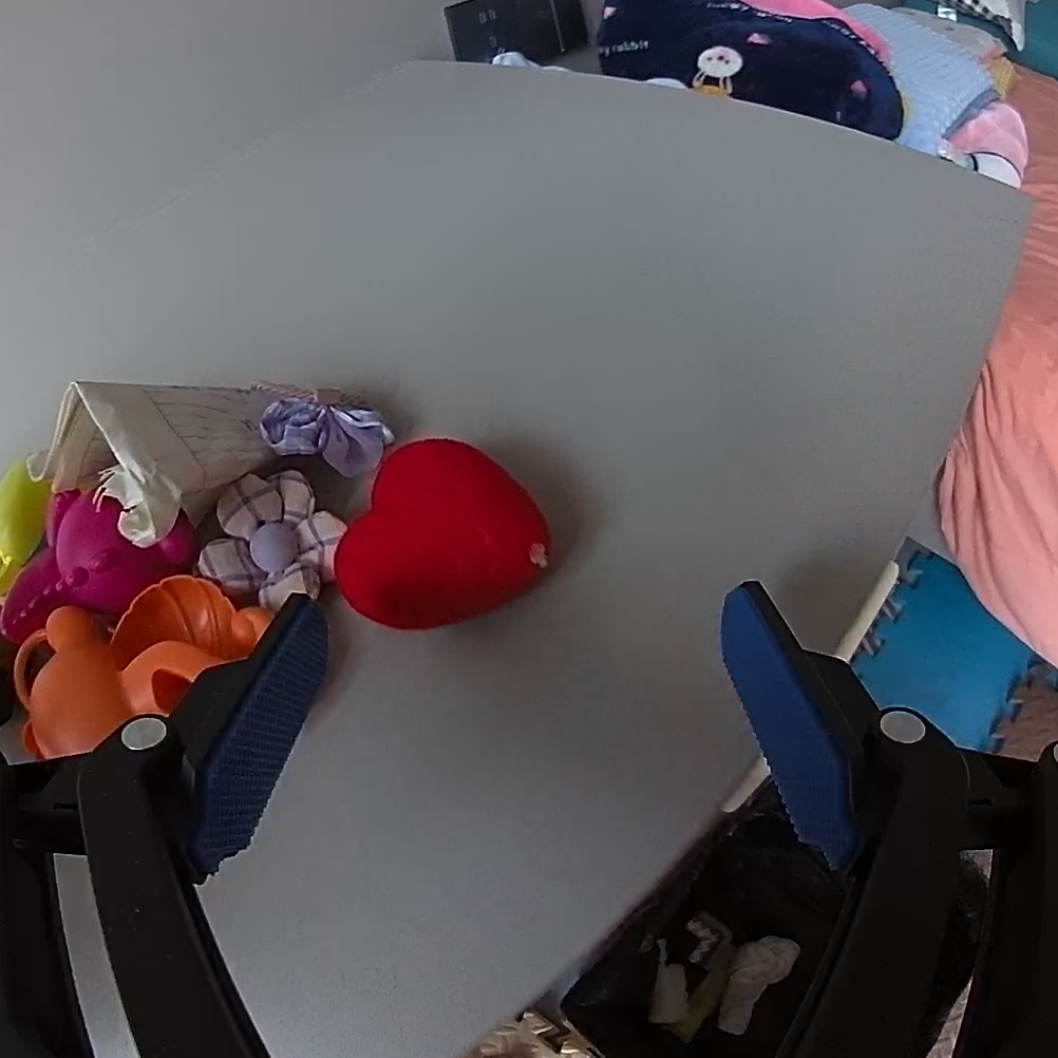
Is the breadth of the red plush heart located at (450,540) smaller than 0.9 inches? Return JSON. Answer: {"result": false}
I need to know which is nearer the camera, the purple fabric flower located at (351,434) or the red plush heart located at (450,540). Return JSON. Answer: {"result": "red plush heart"}
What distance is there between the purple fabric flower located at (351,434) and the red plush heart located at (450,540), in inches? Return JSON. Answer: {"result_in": 2.2}
